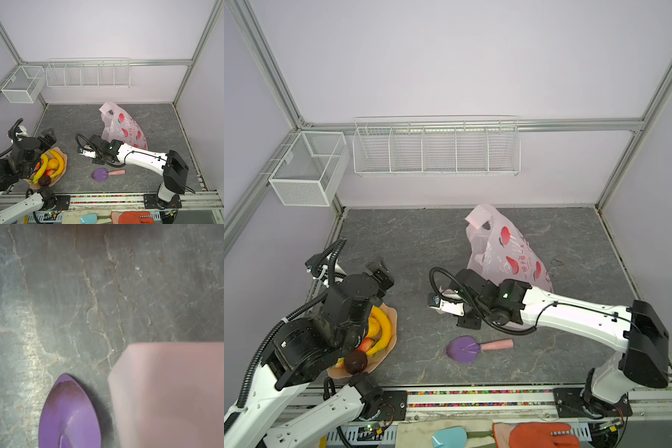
What distance separates the scoop located at (68, 431) from the spot at pixel (197, 291)?
[A] 0.244 metres
[B] 0.140 metres
[C] 0.080 metres
[D] 0.046 metres
[A]
What distance separates the spot at pixel (13, 362) from the spot at pixel (40, 269)?
[A] 0.108 metres
[B] 0.056 metres
[A]
What distance separates the spot at pixel (168, 235) from the spot at pixel (20, 295)?
[A] 0.335 metres
[B] 0.211 metres
[B]
What distance separates the spot at pixel (4, 434) from the spot at pixel (184, 279)?
[A] 0.289 metres
[B] 0.146 metres
[A]
what depth is the scoop located at (68, 431) at
[A] 0.371 metres
[B] 0.203 metres
[B]
Can you tell how far the spot at pixel (4, 434) is from the camera?
[A] 2.299 metres
[B] 0.220 metres
[C] 1.051 metres
[D] 0.481 metres
[B]
what is distance of the spot at pixel (13, 362) to the camera
[A] 0.075 metres
[B] 0.229 metres
[C] 0.131 metres
[B]
